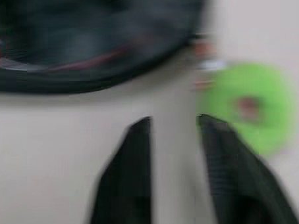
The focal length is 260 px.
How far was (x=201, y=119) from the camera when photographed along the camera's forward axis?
0.10 m

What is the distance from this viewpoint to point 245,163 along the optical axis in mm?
72

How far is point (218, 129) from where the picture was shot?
0.09m

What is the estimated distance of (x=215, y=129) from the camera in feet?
0.28

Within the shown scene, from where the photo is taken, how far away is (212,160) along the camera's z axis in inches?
3.28

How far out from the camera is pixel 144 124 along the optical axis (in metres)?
0.09

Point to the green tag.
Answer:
[248, 108]

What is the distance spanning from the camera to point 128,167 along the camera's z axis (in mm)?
72

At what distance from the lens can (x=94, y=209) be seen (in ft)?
0.21
